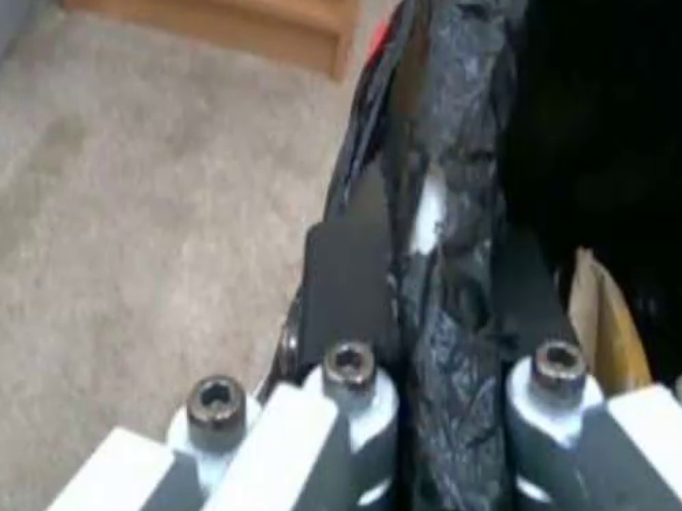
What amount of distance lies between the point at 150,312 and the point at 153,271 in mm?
42

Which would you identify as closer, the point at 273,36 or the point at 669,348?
the point at 669,348

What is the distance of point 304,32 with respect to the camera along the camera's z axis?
89.7cm

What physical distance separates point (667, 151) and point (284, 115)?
2.141 feet

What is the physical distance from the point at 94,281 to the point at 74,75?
28.7cm

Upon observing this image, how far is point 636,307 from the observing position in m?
0.273

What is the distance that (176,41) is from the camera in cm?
90.6

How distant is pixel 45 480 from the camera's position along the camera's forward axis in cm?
49.8

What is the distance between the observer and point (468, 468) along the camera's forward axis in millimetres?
84

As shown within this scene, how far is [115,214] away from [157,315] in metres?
0.118

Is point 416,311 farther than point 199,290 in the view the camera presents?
No

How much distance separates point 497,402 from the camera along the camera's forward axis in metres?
0.087

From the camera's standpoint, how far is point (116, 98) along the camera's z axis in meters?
0.802

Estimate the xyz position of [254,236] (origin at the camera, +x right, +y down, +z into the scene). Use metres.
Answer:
(-0.091, -0.016, 0.702)

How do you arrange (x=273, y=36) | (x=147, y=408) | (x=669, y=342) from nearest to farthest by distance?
(x=669, y=342)
(x=147, y=408)
(x=273, y=36)

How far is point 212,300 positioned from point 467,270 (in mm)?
560

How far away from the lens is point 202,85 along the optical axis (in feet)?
2.811

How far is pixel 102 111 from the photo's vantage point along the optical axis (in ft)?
2.565

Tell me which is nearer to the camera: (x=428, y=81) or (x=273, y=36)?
(x=428, y=81)

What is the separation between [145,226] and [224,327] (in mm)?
131

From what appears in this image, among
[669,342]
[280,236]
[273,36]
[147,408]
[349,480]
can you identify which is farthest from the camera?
[273,36]

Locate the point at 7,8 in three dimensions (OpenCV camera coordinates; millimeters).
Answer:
(-401, -223, 793)

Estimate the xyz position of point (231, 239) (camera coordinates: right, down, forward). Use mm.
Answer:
(-113, -13, 692)
